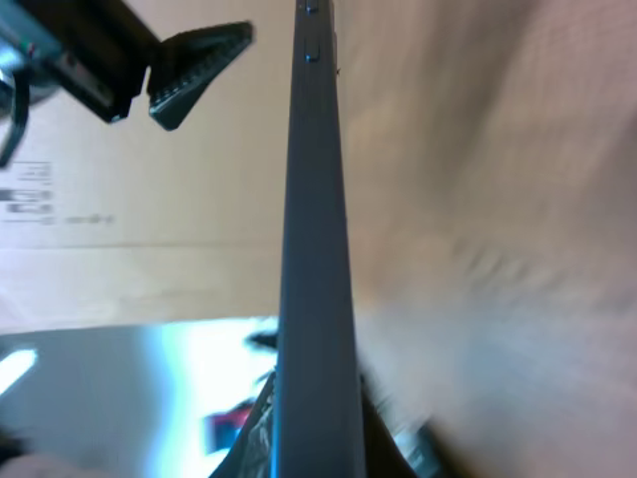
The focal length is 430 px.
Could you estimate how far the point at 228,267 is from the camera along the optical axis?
0.857 metres

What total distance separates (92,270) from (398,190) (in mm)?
626

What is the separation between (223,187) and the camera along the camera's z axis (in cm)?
83.5

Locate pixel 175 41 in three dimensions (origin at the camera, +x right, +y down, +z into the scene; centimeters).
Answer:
(-9.1, -12.6, 27.4)

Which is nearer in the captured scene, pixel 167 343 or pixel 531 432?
pixel 531 432

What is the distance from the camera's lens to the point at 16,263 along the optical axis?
0.812 metres

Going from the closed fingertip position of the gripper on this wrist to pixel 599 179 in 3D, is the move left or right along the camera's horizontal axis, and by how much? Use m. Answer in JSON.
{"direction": "right", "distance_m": 0.145}

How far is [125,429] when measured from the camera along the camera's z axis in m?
2.681

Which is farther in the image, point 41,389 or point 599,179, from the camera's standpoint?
point 41,389

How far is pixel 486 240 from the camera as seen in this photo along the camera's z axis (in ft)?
1.091

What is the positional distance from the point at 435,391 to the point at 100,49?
41.7 centimetres

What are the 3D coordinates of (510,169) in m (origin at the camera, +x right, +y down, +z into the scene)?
(0.135, -0.049, 0.297)

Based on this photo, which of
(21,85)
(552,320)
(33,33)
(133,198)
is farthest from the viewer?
(133,198)

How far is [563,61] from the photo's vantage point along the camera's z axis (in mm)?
239

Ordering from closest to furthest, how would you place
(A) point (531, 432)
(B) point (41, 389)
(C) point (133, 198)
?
(A) point (531, 432) → (C) point (133, 198) → (B) point (41, 389)

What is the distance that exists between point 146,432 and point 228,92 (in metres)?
2.564

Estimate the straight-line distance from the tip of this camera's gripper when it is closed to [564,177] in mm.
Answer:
217

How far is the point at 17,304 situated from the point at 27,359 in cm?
217.9

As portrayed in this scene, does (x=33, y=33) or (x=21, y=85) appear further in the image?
(x=21, y=85)

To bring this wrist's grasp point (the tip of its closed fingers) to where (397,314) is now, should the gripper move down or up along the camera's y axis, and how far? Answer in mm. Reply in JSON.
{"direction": "down", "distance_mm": 63}

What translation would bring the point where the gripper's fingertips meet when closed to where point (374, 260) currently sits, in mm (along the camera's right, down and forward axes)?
(84, -1, 558)

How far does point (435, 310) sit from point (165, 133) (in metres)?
0.615

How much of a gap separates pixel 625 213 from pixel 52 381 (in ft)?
10.104

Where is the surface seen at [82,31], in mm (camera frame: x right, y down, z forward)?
(-134, -118, 245)

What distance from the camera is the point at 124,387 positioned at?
8.691 feet

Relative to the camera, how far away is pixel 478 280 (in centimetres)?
35.0

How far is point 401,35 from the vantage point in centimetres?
48.8
